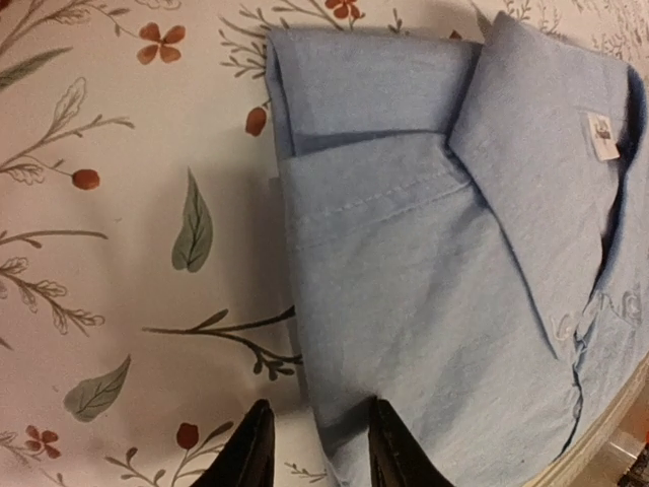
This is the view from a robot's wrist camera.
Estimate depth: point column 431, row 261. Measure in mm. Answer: Estimated at 91 mm.
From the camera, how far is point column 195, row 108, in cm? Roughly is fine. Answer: The depth is 8 cm.
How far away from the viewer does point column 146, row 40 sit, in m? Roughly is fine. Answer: Around 0.08 m.
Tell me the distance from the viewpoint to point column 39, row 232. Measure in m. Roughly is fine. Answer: Roughly 0.07 m from the viewpoint.
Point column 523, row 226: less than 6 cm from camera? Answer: No
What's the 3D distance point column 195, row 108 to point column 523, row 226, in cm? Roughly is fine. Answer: 10 cm or so.
